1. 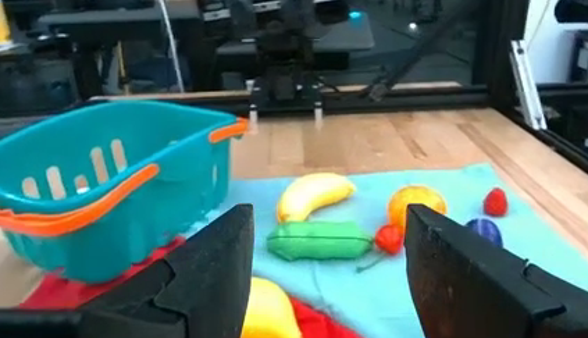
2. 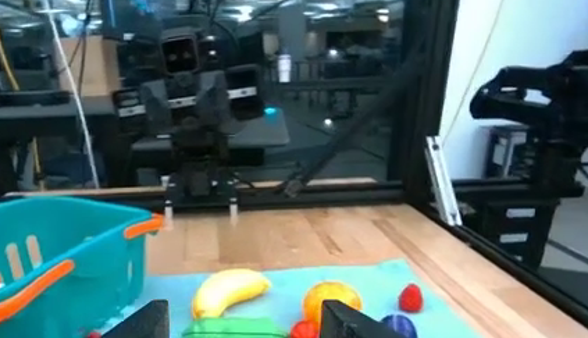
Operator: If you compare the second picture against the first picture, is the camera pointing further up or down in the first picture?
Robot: down
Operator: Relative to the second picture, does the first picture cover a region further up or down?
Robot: down
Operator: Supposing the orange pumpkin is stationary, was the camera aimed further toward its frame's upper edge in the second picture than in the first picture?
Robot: yes
